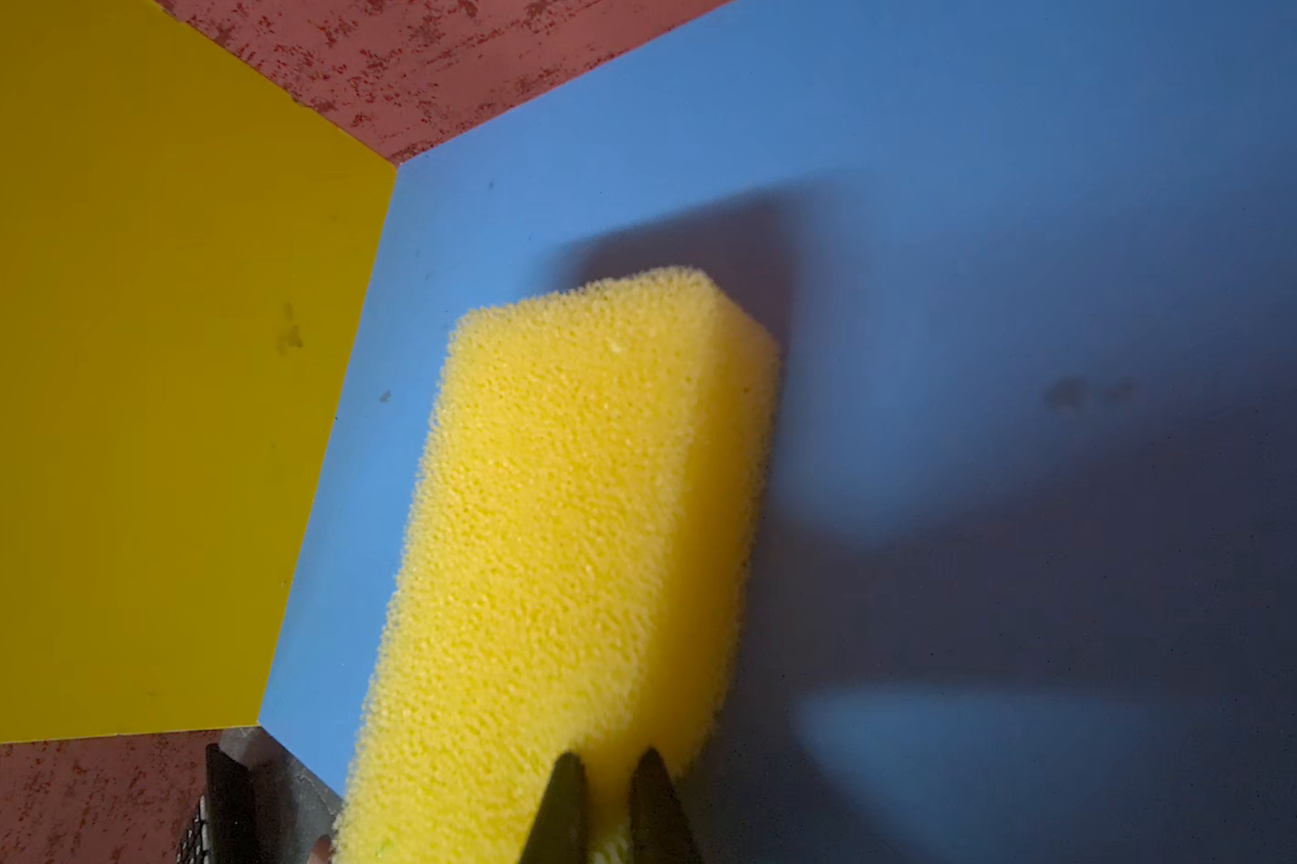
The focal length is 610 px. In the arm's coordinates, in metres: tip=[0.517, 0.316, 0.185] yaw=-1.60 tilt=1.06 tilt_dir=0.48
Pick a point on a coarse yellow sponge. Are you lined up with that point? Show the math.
Coarse yellow sponge: pixel (567, 525)
Where the gripper would land, going straight down: (667, 777)
Gap right in the image ≈ 0.003 m
Gap up in the image ≈ 0.037 m
Image right, in the arm's axes = (cos(yaw), sin(yaw)) = (cos(-1.60), sin(-1.60)) = (-0.029, -1.000)
Image up, in the arm's axes = (-sin(yaw), cos(yaw)) = (1.000, -0.029)
Move = gap right × image right + gap up × image up = 0.003 × (-0.029, -1.000) + 0.037 × (1.000, -0.029) = (0.037, -0.004) m
New position = tip + move = (0.517, 0.316) + (0.037, -0.004) = (0.554, 0.312) m
Distance to move = √(0.037² + (-0.004)²) = 0.037 m
Lined up (within 0.02 m)? 0.037 ≥ 0.02, so no
